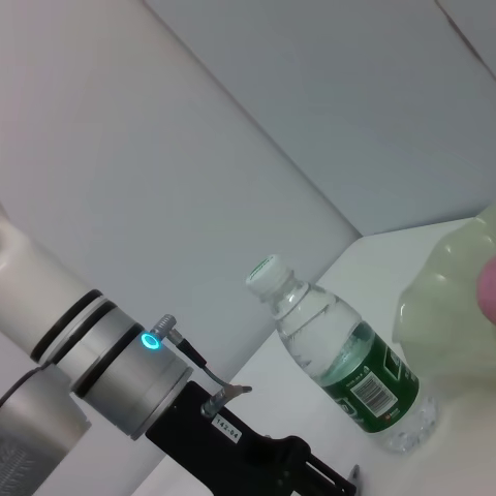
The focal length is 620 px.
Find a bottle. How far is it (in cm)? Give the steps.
Position in the image: (334, 345)
Edge pixels: (256, 267), (426, 436)
Span in pixels = sqrt((426 - 256)^2 + (436 - 267)^2) = 240 px
Physical span: about 17.9 cm
Depth = focal length * physical span / span in pixels = 620 * 17.9 / 240 = 46.2 cm
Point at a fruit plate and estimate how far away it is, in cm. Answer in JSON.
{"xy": [446, 338], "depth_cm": 51.3}
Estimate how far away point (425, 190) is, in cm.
75.8
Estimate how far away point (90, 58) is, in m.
0.84
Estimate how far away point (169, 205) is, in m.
0.88
